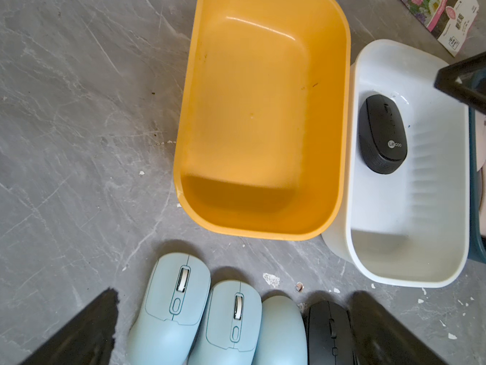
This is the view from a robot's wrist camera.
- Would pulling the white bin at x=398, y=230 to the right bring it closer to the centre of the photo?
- no
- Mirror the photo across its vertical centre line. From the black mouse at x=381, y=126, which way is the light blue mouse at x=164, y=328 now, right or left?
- right
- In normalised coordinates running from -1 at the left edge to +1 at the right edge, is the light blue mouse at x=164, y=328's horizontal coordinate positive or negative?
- negative
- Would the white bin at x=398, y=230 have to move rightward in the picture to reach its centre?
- no
